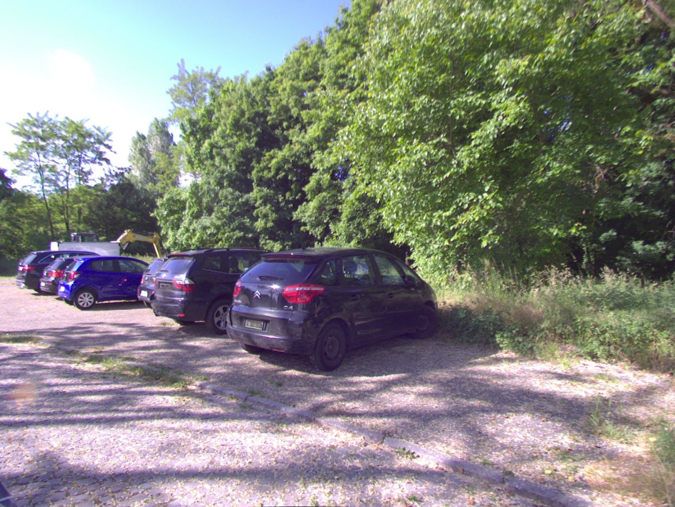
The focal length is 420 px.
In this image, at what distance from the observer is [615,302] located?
7.11 meters

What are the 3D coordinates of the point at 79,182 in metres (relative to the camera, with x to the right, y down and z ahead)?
(-26.32, -7.05, 40.92)

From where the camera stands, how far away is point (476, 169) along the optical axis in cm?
1216

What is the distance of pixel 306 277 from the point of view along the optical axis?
5.57m

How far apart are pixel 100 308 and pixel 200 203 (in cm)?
2123

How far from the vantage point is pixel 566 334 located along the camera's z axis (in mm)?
7274

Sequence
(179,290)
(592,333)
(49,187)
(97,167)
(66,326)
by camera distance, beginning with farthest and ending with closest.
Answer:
(97,167)
(49,187)
(66,326)
(179,290)
(592,333)

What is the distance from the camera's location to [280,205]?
26.2 m

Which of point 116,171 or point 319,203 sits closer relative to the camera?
point 319,203

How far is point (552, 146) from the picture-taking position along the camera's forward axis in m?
11.0

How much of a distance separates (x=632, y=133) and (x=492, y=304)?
18.7 ft

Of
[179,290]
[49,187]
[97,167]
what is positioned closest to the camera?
[179,290]

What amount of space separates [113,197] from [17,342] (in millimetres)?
41851

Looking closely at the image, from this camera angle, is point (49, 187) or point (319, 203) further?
point (49, 187)

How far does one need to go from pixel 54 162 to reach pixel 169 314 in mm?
42793

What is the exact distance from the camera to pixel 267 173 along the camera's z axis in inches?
1041

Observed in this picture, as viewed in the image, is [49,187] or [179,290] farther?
[49,187]

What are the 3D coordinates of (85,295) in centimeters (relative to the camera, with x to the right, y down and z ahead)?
(-699, 115, 1115)

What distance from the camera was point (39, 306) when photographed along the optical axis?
11.7 metres

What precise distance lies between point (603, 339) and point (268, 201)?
89.6 ft

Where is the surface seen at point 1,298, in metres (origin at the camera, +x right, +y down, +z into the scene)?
(-11.56, 1.51, 13.63)

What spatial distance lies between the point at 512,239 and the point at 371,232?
753 cm

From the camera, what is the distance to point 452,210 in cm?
1314
